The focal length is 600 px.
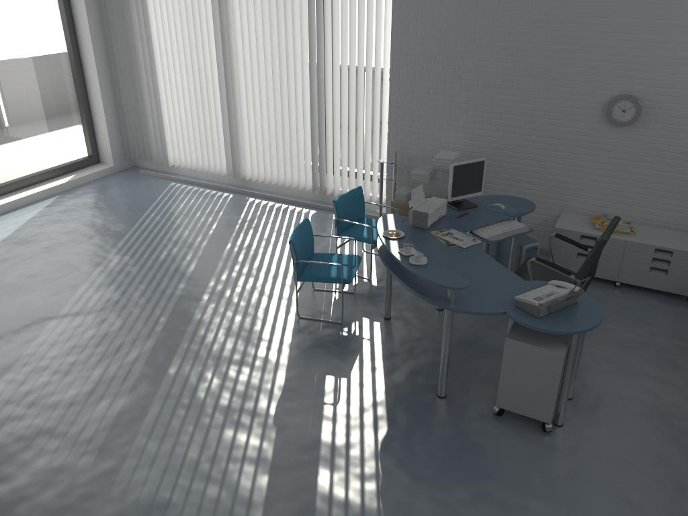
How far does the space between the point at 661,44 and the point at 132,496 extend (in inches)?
205

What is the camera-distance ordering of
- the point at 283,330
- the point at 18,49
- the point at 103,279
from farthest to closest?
the point at 18,49
the point at 103,279
the point at 283,330

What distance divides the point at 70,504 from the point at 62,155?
5.99m

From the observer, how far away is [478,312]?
365 centimetres

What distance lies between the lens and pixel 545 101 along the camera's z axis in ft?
18.3

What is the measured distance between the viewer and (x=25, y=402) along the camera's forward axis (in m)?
4.04

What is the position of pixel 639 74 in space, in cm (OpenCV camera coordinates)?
(254, -158, 513)

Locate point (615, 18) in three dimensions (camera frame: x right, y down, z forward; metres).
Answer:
(2.30, -2.03, 5.05)

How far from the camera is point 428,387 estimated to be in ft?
13.7

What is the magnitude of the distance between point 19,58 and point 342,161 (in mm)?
4177

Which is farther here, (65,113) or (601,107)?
(65,113)

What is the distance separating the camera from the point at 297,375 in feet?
14.1

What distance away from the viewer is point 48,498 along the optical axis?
3.32m

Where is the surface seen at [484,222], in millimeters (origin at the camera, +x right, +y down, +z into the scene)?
(1161, -297, 4915)

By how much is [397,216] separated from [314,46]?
2.91m

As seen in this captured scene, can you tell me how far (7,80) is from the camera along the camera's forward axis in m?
7.21

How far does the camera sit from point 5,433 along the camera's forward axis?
3779 millimetres

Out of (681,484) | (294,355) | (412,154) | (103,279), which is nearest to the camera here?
(681,484)

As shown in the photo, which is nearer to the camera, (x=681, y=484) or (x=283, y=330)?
(x=681, y=484)

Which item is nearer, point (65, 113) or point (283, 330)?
point (283, 330)

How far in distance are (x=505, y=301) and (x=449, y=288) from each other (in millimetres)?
403

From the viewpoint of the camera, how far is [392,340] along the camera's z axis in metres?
4.70

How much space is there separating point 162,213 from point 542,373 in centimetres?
502
